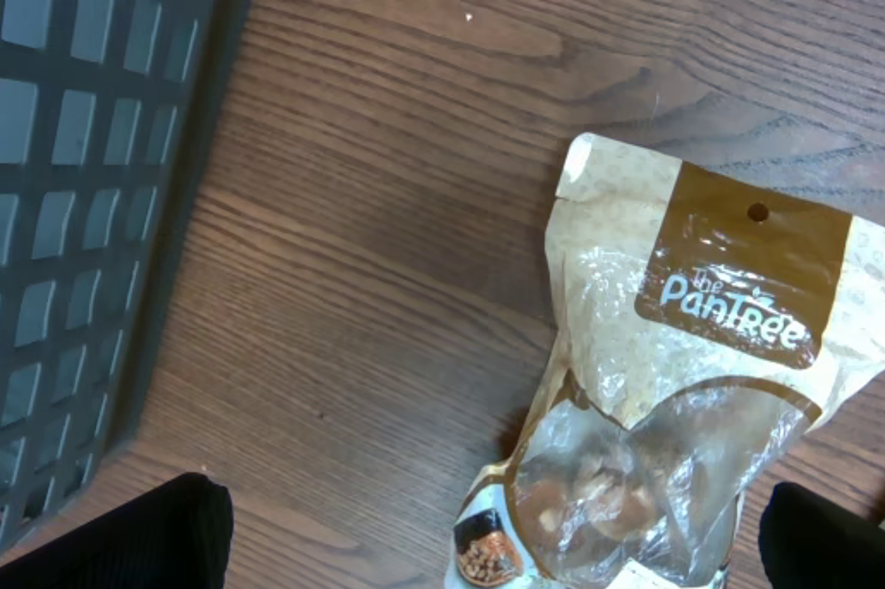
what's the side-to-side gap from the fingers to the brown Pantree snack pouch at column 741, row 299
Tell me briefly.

That's 9.6 centimetres right.

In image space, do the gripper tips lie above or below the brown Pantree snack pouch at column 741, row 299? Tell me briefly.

In the picture, the gripper tips are below the brown Pantree snack pouch at column 741, row 299.

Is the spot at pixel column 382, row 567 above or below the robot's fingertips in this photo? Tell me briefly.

In the photo, the spot at pixel column 382, row 567 is below the robot's fingertips.

